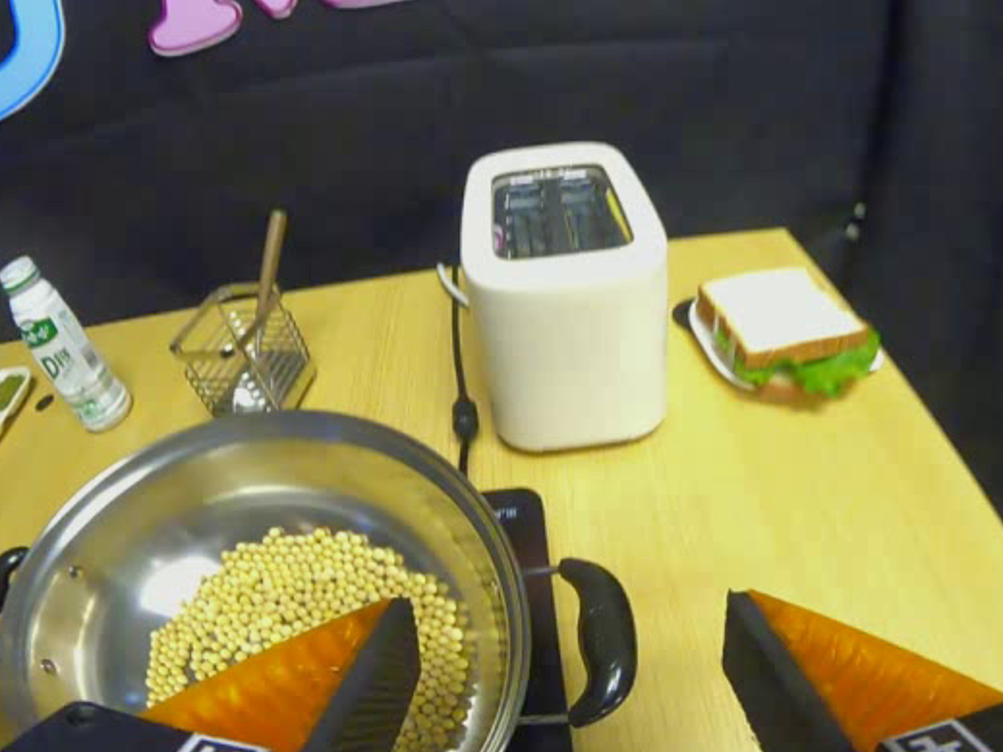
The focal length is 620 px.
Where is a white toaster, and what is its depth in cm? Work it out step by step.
Location: (563, 225)
Endpoints: (472, 306), (665, 283)
Size in pixels = √((665 - 472)² + (306 - 283)²) = 194 px
Physical size ≈ 10.8 cm
Distance = focal length × physical size / size in pixels = 620 × 10.8 / 194 = 34.5 cm
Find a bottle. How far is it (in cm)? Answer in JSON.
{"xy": [47, 327], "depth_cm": 41.3}
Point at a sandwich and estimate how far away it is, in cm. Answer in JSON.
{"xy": [777, 327], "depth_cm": 42.4}
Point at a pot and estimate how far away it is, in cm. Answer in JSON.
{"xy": [296, 472], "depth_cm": 30.1}
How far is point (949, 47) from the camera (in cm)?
61.0
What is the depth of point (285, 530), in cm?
30.0
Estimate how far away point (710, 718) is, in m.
0.252
